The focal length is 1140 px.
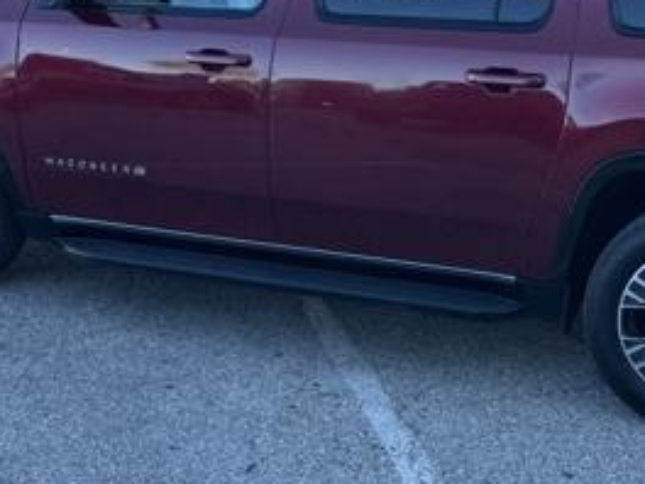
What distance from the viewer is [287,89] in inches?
164

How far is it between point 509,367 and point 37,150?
208cm

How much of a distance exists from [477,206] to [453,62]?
51 centimetres

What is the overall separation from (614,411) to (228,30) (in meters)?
2.00

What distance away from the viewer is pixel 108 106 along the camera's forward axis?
14.9 feet

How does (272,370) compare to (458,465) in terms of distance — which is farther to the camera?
(272,370)

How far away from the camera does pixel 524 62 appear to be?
3.75 meters

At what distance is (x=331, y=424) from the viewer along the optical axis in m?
3.93

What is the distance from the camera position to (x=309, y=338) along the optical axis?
15.5 ft

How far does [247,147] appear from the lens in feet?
14.1

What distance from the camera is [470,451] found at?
3748 mm

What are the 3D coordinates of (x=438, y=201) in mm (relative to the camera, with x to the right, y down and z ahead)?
(410, -142, 3995)

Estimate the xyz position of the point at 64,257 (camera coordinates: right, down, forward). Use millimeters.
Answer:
(-1222, 72, 5701)

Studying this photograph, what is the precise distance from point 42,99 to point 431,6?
65.6 inches

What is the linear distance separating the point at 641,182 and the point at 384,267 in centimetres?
100

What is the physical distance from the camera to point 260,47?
4.22 meters

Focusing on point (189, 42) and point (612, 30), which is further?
point (189, 42)

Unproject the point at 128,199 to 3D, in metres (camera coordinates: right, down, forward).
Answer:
(-0.76, -0.17, 4.64)

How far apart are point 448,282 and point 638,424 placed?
0.85 m

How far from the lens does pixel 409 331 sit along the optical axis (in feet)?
15.7

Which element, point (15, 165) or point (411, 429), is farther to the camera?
point (15, 165)
